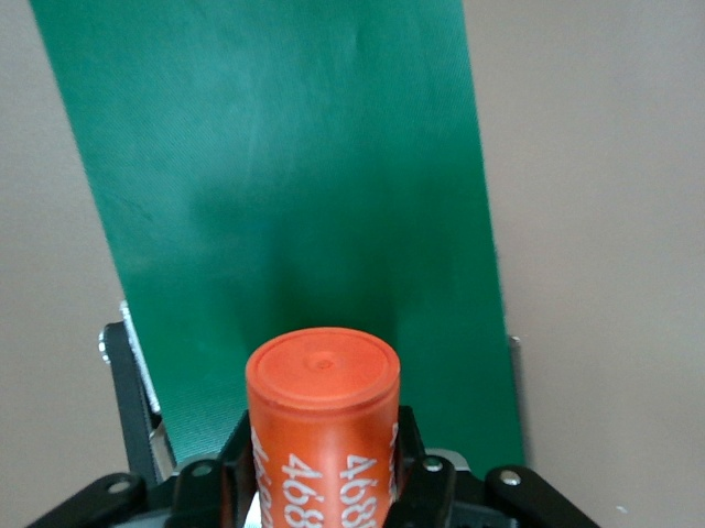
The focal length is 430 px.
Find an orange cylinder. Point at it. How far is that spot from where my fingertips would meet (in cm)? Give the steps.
Where the fingertips would meet: at (329, 430), depth ≈ 16.4 cm
Orange cylinder: at (322, 384), depth ≈ 12.0 cm
Ahead = object depth - fingertip depth = 12.0 - 16.4 = -4.4 cm
Right of the fingertips ≈ 0.1 cm
Down from the fingertips ≈ -3.0 cm
Distance = sqrt(ahead^2 + right^2 + down^2) = sqrt((-4.4)^2 + 0.1^2 + (-3.0)^2) = 5.3 cm
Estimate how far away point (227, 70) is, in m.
0.154
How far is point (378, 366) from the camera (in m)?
0.130
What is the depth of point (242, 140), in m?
0.158
